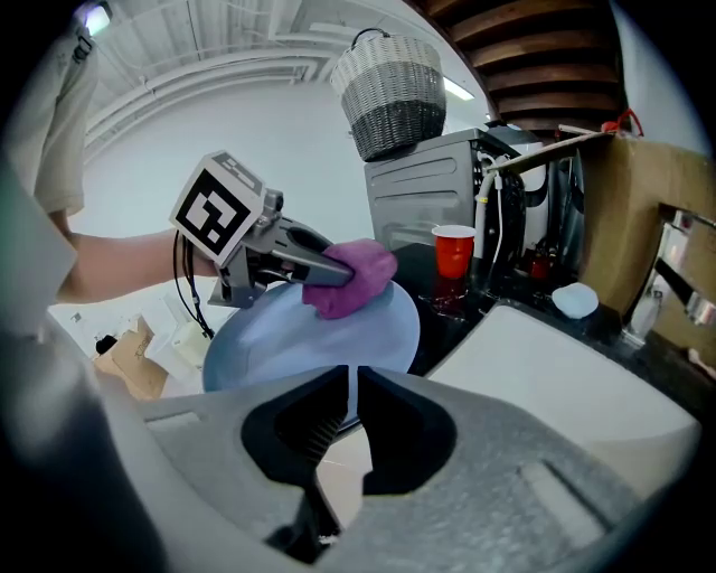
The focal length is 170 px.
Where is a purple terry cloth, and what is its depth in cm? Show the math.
Position in the image: (374, 265)
Edges: (322, 317), (374, 241)
Apparent span = sqrt((374 - 322)^2 + (317 - 241)^2) = 92 px
Actual span: about 12.4 cm
Distance from the camera = focal length * actual span / apparent span = 170 * 12.4 / 92 = 22.9 cm
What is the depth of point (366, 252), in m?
0.214
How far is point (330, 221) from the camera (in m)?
1.981
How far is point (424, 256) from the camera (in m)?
0.377
